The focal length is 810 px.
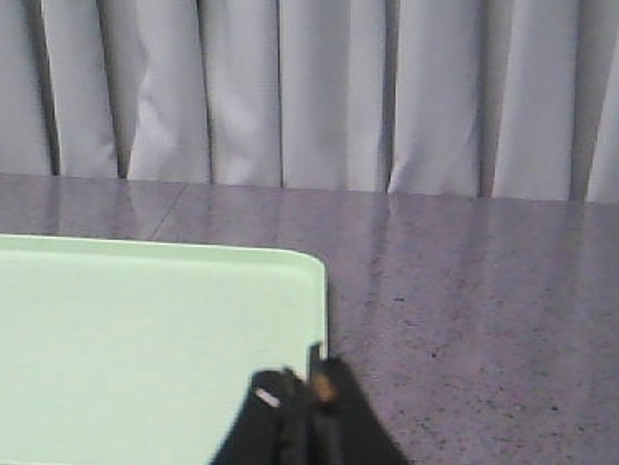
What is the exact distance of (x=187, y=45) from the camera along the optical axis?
2.478ft

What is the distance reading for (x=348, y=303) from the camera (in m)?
0.495

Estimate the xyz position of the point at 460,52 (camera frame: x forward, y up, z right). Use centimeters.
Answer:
(72.1, 16.0, 13.4)

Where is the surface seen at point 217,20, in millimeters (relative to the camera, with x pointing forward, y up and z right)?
(757, 199, -86)

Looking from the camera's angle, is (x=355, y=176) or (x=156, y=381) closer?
(x=156, y=381)

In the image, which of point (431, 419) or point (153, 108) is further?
point (153, 108)

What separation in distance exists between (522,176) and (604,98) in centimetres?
9.8

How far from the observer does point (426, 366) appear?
0.419m

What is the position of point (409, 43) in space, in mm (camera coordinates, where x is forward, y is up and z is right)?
(716, 166, 88)

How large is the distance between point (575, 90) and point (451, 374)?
0.420m

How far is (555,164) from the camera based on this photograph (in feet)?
2.476

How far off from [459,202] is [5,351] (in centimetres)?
44.7

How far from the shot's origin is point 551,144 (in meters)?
0.748

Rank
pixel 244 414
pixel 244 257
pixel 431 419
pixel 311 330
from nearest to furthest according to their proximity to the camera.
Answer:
1. pixel 244 414
2. pixel 431 419
3. pixel 311 330
4. pixel 244 257

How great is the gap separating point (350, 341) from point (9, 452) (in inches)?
7.35

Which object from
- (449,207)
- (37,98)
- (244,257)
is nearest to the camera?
(244,257)

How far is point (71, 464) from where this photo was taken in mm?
317

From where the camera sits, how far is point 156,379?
1.266 feet

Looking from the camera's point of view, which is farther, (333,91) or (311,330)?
(333,91)

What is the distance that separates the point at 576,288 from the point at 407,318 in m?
0.133

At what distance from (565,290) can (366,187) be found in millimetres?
267

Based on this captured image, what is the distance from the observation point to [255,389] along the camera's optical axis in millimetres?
107

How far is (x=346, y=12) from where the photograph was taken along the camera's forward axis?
722 mm
